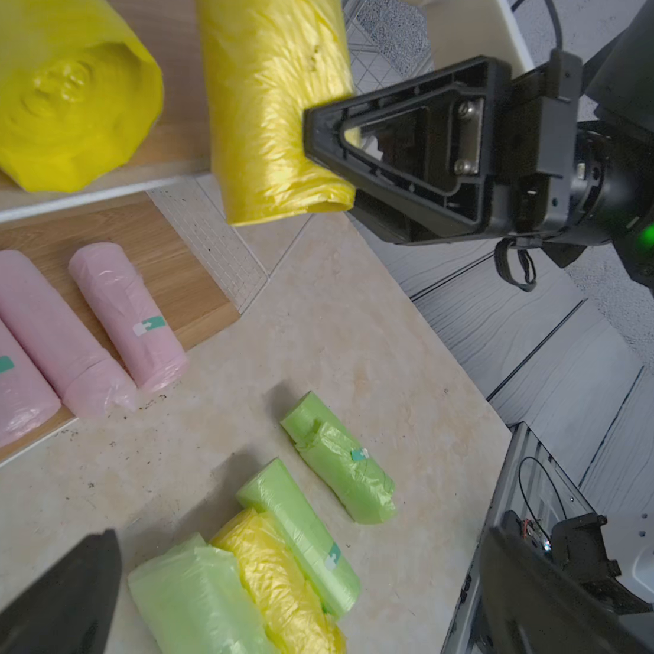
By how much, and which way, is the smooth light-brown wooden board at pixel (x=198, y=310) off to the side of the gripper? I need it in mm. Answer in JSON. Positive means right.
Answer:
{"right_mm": -98}
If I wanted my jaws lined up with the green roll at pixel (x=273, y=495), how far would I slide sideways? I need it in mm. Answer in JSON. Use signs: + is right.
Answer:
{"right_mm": -14}
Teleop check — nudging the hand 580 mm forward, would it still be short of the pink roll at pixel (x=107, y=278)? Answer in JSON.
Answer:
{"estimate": false}
